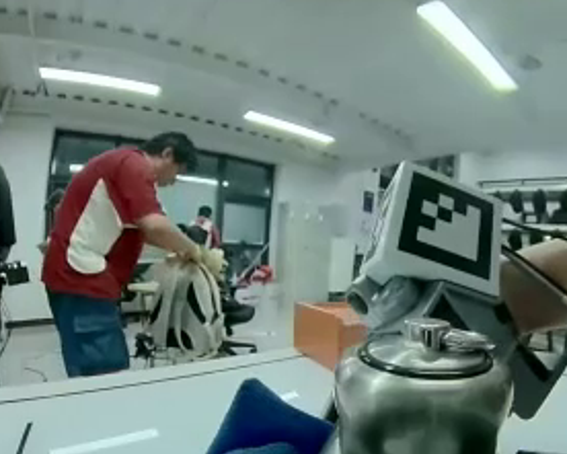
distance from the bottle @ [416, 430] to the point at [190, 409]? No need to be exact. It comes to 1 foot.
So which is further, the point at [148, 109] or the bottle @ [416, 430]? The point at [148, 109] is the more distant one.
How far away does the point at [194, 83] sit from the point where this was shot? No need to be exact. That's 13 feet.
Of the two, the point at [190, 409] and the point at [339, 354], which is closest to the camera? The point at [190, 409], it seems.
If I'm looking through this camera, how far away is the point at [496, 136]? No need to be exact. Roughly 12 feet.
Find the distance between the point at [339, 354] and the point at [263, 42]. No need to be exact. Straight line: 11 feet.
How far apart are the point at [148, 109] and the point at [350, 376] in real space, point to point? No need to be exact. The distance is about 18 feet.
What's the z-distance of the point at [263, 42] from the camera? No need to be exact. Roughly 10 feet.
